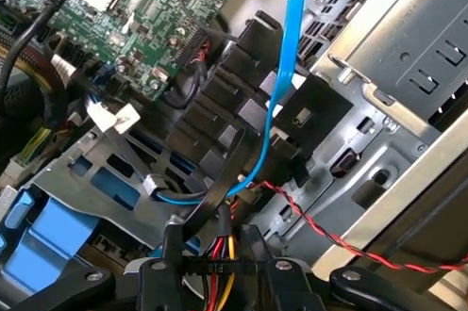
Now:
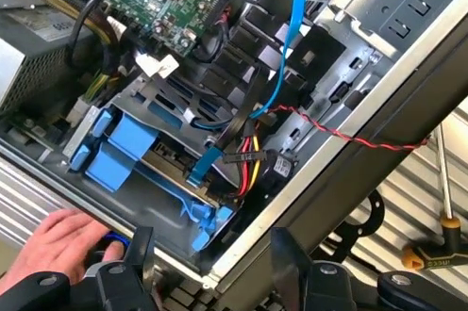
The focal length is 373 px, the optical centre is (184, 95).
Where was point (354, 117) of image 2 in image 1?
[367, 219]
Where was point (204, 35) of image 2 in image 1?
[178, 75]
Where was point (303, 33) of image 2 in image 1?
[296, 85]
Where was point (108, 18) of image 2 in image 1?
[55, 57]
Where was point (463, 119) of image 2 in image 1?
out of view
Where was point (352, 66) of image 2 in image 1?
[360, 129]
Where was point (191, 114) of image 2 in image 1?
[152, 183]
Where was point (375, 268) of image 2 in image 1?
out of view
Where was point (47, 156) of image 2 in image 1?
out of view
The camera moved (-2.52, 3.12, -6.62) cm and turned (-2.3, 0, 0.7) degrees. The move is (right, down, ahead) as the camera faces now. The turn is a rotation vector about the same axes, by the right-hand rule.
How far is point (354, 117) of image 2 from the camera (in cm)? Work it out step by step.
Match in image 1: (367, 219)
Lens distortion: small
With the camera's turn undone = (367, 219) rotated by (2.3, 0, -0.7) degrees = (366, 200)
Disparity in y = 200 - 117 = 83 px
Pixels from centre = 200 - 95 = 105 px
Depth = (focal length × move down - pixels from centre × move ahead) / disparity = (373 × 3.12 - 105 × (-6.62)) / 83 = (1163.76 - (-695.1)) / 83 = 1858.86 / 83 = 22.4 cm
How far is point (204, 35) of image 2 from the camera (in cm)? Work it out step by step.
Match in image 1: (178, 75)
Lens distortion: small
With the camera's turn undone = (178, 75) rotated by (2.3, 0, -0.7) degrees = (178, 60)
Disparity in x = 178 - 204 = -26 px
Pixels from centre = 178 - 184 = -6 px
Depth = (focal length × move right - pixels from centre × move ahead) / disparity = (373 × (-2.52) - (-6) × (-6.62)) / (-26) = (-939.96 - 39.72) / (-26) = -979.68 / (-26) = 37.7 cm
